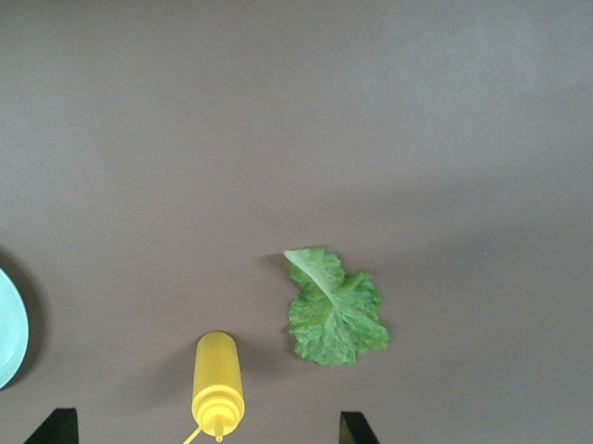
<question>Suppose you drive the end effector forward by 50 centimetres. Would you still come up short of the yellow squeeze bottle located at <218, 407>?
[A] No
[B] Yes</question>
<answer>A</answer>
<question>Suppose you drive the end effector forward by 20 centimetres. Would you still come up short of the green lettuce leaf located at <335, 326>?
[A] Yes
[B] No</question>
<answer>A</answer>
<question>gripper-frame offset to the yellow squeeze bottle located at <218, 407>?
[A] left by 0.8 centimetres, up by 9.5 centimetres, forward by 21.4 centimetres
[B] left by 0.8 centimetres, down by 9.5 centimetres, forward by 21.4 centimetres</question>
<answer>B</answer>
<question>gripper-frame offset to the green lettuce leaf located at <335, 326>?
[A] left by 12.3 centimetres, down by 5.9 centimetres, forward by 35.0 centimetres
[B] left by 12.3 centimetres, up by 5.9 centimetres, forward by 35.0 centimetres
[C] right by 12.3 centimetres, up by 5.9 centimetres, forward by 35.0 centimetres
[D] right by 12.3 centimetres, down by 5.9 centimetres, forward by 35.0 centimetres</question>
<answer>D</answer>
